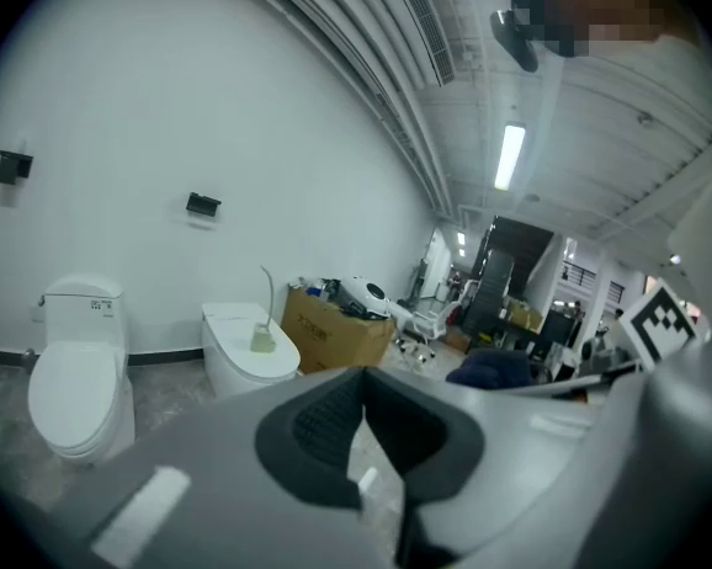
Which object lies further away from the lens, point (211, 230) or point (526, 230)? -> Point (526, 230).
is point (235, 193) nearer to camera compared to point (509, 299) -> Yes.
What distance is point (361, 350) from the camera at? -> 1.25 meters.
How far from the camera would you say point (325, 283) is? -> 1.55 meters.
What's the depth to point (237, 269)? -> 1.19 meters.
